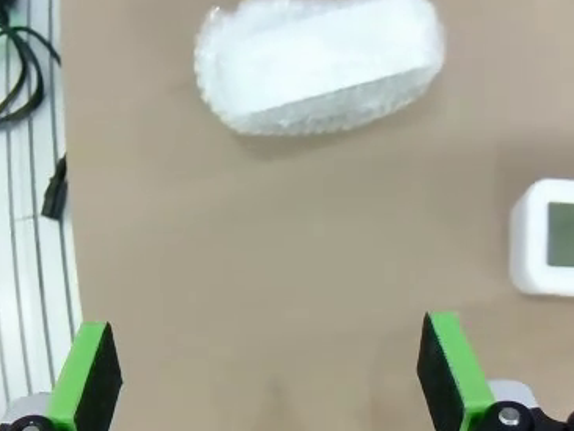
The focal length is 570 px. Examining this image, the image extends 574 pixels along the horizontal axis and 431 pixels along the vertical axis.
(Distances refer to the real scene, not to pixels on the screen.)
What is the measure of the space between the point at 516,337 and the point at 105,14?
1.346 feet

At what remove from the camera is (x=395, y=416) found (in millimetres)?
367

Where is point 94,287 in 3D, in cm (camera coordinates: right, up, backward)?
(-14.2, -5.5, -40.8)

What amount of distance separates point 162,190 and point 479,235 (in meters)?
0.230

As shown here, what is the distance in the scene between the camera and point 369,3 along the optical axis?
32.9 cm

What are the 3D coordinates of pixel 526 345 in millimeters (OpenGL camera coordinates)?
(164, -91, -364)

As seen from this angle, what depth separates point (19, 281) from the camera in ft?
1.829

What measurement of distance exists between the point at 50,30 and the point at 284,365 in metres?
0.474

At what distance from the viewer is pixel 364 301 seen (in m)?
0.384

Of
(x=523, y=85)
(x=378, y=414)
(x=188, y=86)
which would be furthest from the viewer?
(x=188, y=86)

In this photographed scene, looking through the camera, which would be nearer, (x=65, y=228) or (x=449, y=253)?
(x=449, y=253)

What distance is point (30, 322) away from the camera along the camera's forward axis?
0.549 meters

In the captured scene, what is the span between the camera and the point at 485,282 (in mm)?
376

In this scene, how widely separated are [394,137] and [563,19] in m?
0.174

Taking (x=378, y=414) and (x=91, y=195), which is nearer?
(x=378, y=414)

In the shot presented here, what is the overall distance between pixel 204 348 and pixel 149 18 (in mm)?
267

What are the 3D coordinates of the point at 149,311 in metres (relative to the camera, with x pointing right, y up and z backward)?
(-0.098, -0.070, -0.401)

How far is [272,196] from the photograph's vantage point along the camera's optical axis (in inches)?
15.92

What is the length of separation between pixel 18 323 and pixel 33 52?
0.989 ft

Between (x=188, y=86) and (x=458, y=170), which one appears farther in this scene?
(x=188, y=86)

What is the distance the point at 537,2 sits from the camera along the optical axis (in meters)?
0.404

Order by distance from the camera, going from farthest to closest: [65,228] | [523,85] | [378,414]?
1. [65,228]
2. [523,85]
3. [378,414]

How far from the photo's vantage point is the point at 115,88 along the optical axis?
1.426ft
